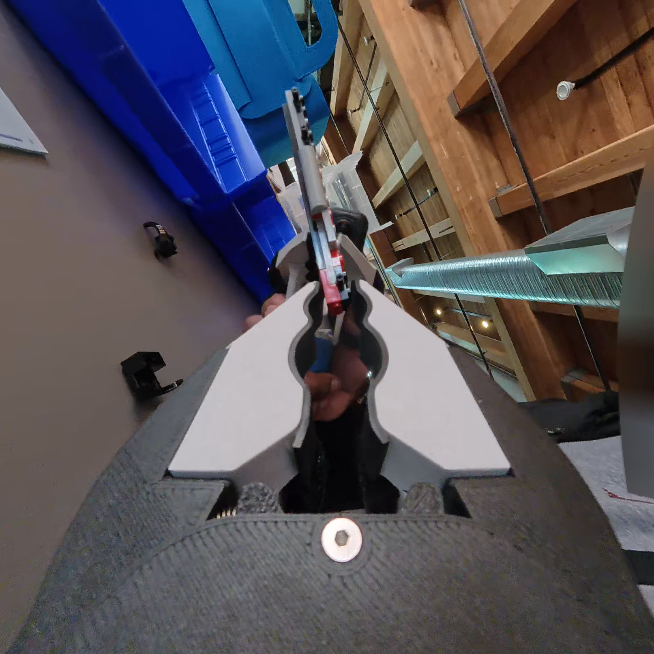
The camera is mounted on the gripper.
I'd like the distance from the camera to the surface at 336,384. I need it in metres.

0.262

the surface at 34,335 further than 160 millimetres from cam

no

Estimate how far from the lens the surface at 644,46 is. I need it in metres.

1.922

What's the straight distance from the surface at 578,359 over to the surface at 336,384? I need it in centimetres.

478.1

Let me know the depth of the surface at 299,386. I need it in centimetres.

8.3

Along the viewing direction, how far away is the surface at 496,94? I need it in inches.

95.9

